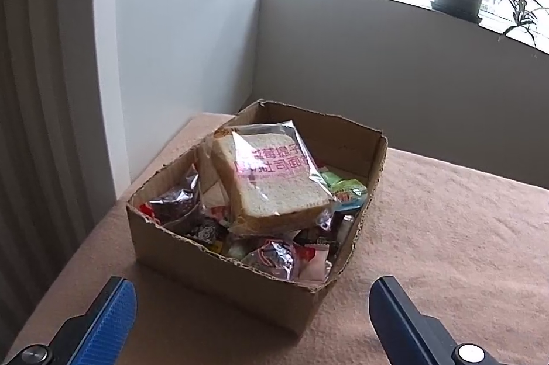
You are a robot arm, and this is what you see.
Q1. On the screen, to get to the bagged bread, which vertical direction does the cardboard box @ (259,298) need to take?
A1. up

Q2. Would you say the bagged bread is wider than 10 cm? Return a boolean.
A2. false

